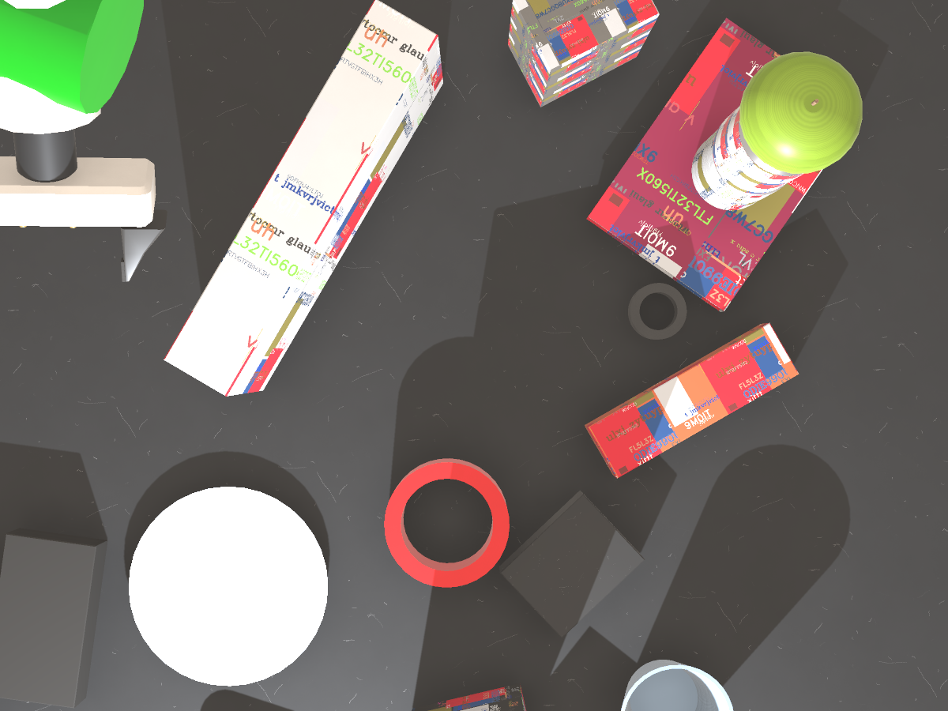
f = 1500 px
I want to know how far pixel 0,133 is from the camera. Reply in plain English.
It's about 1.28m away.

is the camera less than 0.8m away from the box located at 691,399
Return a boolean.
False

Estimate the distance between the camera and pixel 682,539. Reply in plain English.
That's 1.28m.

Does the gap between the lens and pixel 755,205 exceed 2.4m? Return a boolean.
False

